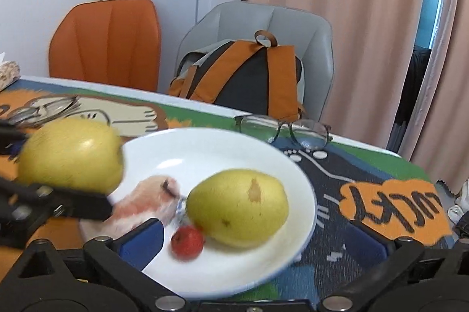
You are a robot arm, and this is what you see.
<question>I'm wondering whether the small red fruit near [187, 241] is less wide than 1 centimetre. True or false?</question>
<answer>false</answer>
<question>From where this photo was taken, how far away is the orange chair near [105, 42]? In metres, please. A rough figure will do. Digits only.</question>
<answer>0.95</answer>
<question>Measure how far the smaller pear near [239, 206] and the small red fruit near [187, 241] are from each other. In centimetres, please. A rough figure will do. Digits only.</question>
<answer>4</answer>
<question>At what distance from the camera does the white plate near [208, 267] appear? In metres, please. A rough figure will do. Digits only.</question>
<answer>0.20</answer>
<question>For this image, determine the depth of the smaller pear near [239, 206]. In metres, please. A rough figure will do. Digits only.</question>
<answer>0.19</answer>
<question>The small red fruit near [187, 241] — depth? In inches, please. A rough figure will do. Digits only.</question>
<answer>7</answer>
